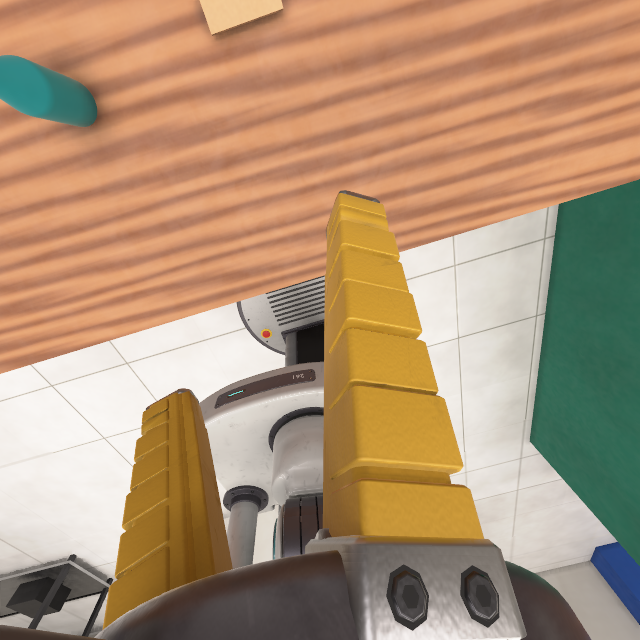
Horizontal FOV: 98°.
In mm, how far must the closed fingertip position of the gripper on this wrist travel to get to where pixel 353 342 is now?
91

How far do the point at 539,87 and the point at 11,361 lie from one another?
1.095m

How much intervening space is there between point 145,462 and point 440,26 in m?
0.598

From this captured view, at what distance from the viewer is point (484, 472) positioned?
2.269m

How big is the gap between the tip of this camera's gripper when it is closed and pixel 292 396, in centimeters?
32.7

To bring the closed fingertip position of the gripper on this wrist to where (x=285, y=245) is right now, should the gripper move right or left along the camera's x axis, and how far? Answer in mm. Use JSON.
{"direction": "left", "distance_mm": 58}

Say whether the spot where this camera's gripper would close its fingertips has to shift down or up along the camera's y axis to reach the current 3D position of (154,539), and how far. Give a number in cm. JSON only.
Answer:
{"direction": "down", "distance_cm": 3.9}

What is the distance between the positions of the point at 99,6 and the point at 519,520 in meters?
3.983

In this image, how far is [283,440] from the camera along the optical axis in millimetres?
437

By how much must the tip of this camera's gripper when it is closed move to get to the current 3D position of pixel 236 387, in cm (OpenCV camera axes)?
(-14.4, 10.0, 36.0)

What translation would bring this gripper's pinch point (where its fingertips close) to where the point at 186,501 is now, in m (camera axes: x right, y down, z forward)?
(-0.034, 0.034, -0.055)

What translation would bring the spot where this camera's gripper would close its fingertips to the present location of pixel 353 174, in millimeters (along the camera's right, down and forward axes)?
(63, -267, 332)

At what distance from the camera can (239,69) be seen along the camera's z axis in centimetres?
39.6

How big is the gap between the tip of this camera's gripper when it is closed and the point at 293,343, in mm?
989

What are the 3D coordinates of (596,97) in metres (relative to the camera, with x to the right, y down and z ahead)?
(0.446, -0.359, 0.449)

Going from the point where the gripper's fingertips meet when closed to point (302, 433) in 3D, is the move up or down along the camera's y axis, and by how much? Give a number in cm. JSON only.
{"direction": "down", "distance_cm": 15.4}

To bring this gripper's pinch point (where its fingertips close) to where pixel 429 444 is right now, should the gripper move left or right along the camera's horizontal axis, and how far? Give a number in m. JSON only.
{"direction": "right", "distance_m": 0.022}

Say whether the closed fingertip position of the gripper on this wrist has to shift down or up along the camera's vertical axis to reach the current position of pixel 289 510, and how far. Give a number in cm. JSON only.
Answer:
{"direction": "down", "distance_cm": 21.6}

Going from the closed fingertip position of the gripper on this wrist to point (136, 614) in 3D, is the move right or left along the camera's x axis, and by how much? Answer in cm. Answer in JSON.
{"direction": "left", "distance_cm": 1.7}

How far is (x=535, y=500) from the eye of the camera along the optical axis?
8.349 ft
